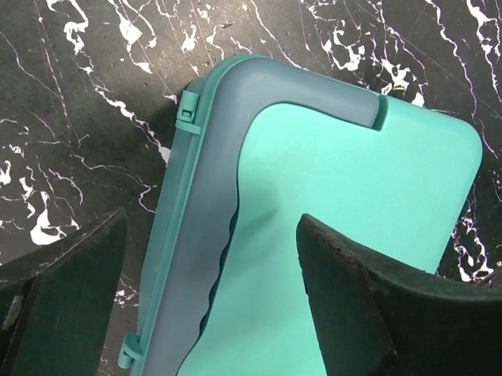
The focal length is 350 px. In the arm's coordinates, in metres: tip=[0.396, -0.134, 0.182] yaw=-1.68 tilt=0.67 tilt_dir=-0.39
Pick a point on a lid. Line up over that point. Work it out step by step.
Lid: at (344, 216)
Where the gripper would land: (206, 210)
Gap right in the image ≈ 0.070 m
Gap up in the image ≈ -0.007 m
Image right, in the arm's axes = (cos(yaw), sin(yaw)) = (cos(-1.68), sin(-1.68)) = (-0.109, -0.994)
Image up, in the arm's axes = (-sin(yaw), cos(yaw)) = (0.994, -0.109)
Move = gap right × image right + gap up × image up = 0.070 × (-0.109, -0.994) + (-0.007) × (0.994, -0.109) = (-0.015, -0.069) m
New position = tip + move = (0.396, -0.134) + (-0.015, -0.069) = (0.381, -0.203) m
Distance to move = √((-0.015)² + (-0.069)²) = 0.071 m
Lined up to begin with (within 0.02 m)? 0.071 ≥ 0.02, so no
